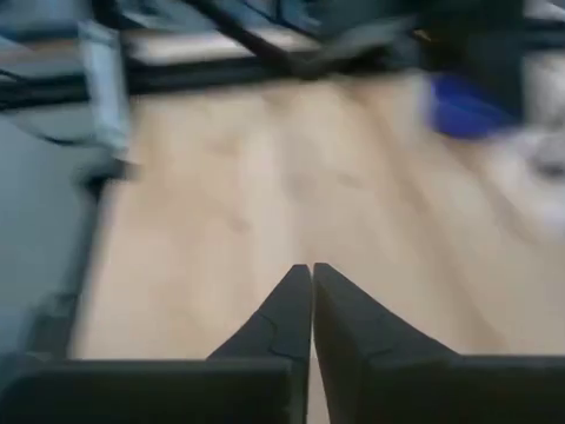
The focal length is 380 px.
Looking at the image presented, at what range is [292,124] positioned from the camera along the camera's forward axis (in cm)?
49.8

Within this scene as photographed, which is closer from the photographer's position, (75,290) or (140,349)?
(140,349)

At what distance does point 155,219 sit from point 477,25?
32.3 cm

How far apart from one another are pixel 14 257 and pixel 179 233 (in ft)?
4.365

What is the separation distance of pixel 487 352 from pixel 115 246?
0.339 meters

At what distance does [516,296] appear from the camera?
1.056ft

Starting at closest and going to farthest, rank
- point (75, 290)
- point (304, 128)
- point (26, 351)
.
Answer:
point (26, 351) → point (75, 290) → point (304, 128)

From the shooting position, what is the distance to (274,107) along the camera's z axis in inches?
20.68

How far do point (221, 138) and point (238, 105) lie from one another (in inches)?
2.95

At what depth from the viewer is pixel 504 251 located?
1.157 ft

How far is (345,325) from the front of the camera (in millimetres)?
73

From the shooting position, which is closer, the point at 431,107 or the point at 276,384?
the point at 276,384

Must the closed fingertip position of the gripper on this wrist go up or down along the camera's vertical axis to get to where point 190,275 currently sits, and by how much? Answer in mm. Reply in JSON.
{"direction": "down", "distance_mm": 38}

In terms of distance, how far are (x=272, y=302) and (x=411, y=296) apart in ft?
0.906

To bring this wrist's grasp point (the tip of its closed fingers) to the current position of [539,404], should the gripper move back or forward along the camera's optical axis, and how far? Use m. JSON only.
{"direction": "back", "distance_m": 0.073}

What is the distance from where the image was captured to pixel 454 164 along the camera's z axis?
1.426 feet

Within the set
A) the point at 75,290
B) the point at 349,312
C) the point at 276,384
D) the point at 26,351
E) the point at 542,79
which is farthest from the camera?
the point at 542,79

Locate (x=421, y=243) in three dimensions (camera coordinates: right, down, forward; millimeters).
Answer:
(131, 29, 363)

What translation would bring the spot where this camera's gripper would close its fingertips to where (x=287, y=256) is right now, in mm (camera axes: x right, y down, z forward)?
(-4, 22, 250)

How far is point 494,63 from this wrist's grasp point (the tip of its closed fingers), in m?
0.161

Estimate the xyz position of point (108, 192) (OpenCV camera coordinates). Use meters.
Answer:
(-0.195, -0.022, 0.427)

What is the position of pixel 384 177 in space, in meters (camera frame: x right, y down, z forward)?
(0.112, -0.038, 0.424)

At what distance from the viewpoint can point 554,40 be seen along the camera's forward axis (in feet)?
1.943

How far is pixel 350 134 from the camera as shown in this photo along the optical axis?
0.478m

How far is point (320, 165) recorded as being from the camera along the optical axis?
0.442 m

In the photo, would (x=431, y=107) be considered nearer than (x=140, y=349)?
No

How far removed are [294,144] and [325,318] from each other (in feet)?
1.308
